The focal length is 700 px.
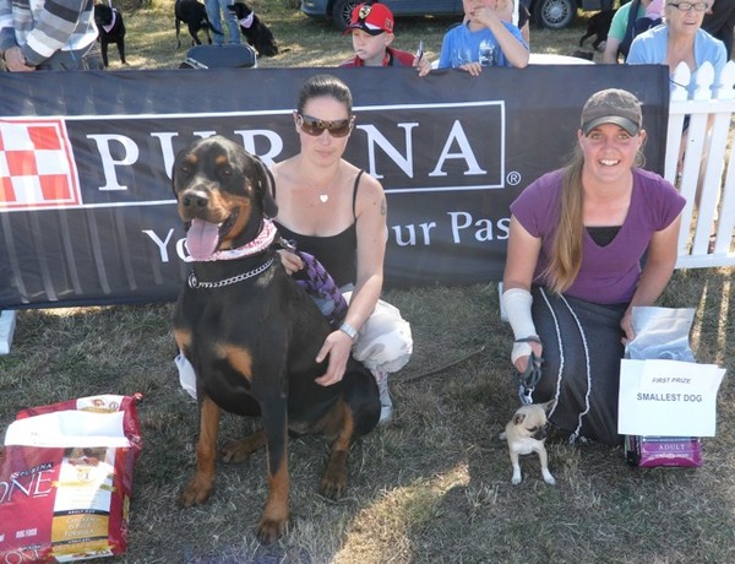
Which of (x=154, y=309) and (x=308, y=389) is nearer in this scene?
(x=308, y=389)

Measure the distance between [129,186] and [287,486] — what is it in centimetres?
211

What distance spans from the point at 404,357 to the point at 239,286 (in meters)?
0.86

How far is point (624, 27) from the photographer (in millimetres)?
5156

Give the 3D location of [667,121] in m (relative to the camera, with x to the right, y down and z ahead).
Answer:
(1.69, -0.90, 3.94)

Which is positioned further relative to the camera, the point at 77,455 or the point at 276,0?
the point at 276,0

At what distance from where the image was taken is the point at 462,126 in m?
3.90

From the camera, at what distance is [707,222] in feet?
14.1

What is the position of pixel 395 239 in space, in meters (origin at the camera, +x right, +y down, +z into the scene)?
(0.16, -0.25, 4.17)

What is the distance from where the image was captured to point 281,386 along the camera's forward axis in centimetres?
241

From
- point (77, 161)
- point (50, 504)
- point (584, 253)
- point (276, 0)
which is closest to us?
point (50, 504)

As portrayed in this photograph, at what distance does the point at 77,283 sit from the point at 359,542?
242cm

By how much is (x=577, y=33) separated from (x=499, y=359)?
1066 centimetres

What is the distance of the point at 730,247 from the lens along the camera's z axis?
4.67m

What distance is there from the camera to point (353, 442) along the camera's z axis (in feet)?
9.66

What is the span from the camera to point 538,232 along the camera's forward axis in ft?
9.69

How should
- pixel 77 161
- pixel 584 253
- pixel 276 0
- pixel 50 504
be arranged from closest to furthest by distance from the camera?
pixel 50 504 < pixel 584 253 < pixel 77 161 < pixel 276 0

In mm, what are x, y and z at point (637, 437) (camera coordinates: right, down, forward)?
(1067, 612, 2752)

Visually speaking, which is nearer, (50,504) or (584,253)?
(50,504)

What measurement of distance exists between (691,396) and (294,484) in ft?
5.22

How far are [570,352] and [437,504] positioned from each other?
82 cm

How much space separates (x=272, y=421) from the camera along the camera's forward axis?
2400 millimetres

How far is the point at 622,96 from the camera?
8.82ft
